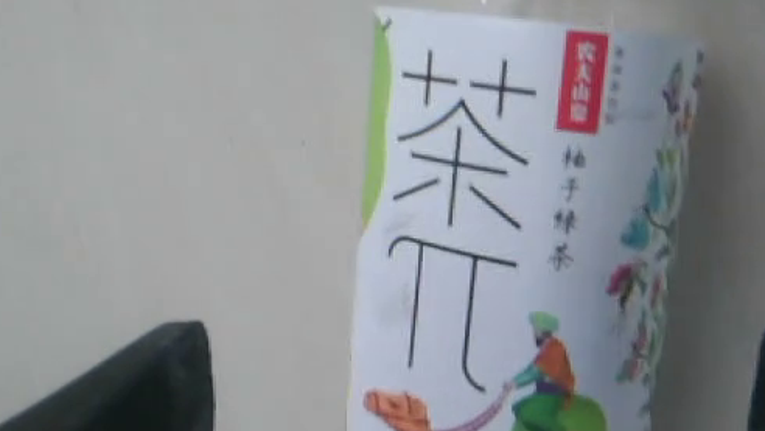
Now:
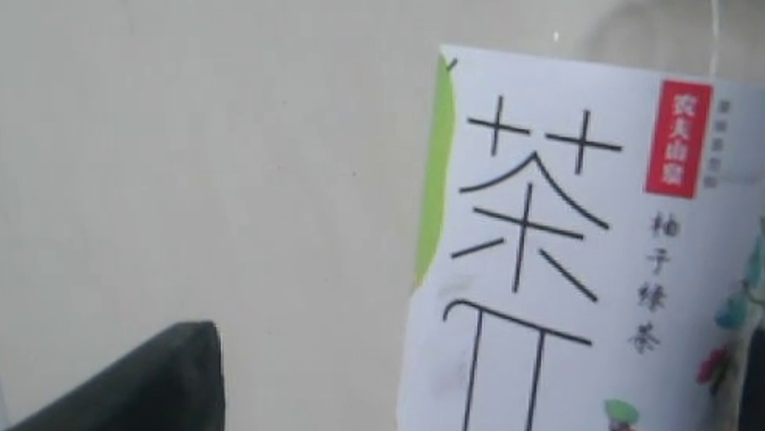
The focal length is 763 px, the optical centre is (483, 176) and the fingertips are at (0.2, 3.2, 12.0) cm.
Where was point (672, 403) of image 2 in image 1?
[587, 313]
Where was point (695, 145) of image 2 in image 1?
[596, 87]
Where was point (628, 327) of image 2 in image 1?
[547, 249]
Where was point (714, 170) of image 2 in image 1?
[613, 108]
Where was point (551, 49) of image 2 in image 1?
[473, 7]
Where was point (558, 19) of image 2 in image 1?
out of view
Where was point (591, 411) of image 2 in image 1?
[519, 323]
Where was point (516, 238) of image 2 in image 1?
[449, 178]
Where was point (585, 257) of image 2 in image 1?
[508, 190]
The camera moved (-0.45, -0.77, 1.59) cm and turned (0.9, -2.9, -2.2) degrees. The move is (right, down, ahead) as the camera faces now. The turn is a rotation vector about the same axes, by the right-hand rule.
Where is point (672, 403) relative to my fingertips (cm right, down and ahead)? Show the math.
In image 1: (587, 313)
Lens distortion: small
Corrected for the turn = (587, 313) rotated by (-0.9, 2.9, 2.2) degrees = (621, 331)
Shift in y = 331 - 403 = -72 px
Pixels from centre = 331 - 176 = 155 px
Depth = (focal length * move down - pixels from centre * move ahead) / shift = (763 * (-0.77) - 155 * 1.59) / (-72) = (-587.51 - 246.45) / (-72) = -833.96 / (-72) = 11.6 cm
Right of the camera = (x - centre x) * depth / focal length = (672 - 483) * 11.6 / 763 = 2.9 cm
Down from the camera = (y - centre y) * depth / focal length = (403 - 176) * 11.6 / 763 = 3.5 cm
Offset = (right, down, depth) - fingertips = (2.9, 3.5, 11.6) - (0.2, 3.2, 12.0) = (2.7, 0.3, -0.4) cm
Between the fingers? maybe
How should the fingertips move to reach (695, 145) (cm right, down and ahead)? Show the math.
In image 1: (596, 87)
Lens distortion: small
Corrected for the turn = (596, 87) rotated by (-0.9, 2.9, 2.2) degrees = (639, 104)
Shift in x = 639 - 695 = -56 px
Pixels from centre = 639 - 483 = 156 px
Depth = (focal length * move right - pixels from centre * move ahead) / shift = (763 * (-0.45) - 156 * 1.59) / (-56) = (-343.35 - 248.04) / (-56) = -591.39 / (-56) = 10.6 cm
Right of the camera = (x - centre x) * depth / focal length = (695 - 483) * 10.6 / 763 = 2.9 cm
Down from the camera = (y - centre y) * depth / focal length = (145 - 176) * 10.6 / 763 = -0.4 cm
Offset = (right, down, depth) - fingertips = (2.9, -0.4, 10.6) - (0.2, 3.2, 12.0) = (2.7, -3.6, -1.4) cm
Between the fingers? no
